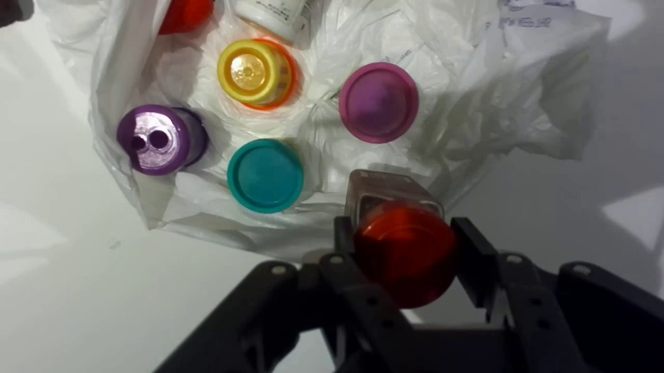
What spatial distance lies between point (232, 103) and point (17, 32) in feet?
0.53

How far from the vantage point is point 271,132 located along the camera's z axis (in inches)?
11.61

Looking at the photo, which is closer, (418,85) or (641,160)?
(418,85)

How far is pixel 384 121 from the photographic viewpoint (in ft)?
0.81

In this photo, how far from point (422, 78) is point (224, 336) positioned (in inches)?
9.67

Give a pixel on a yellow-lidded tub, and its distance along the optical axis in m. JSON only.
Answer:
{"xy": [248, 71], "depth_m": 0.235}

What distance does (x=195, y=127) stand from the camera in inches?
10.52

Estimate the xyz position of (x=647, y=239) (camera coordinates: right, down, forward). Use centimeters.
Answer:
(27.5, 4.4, 33.4)

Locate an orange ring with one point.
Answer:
(294, 75)

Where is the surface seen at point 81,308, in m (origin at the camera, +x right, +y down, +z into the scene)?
(-0.224, 0.106, 0.339)

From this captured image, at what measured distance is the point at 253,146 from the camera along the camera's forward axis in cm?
24.6

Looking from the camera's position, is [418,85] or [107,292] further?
[107,292]

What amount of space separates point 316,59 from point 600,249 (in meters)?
0.29

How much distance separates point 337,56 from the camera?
28.0 cm

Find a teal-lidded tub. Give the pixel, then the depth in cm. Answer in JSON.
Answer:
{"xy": [265, 176], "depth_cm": 25.5}

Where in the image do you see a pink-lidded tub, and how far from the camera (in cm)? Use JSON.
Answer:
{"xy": [378, 102], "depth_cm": 24.6}

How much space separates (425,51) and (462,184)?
0.335ft

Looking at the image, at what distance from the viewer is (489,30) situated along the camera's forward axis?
268 millimetres

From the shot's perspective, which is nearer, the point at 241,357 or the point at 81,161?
the point at 241,357

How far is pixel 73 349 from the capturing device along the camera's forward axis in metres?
0.35

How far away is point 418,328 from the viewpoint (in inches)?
3.77
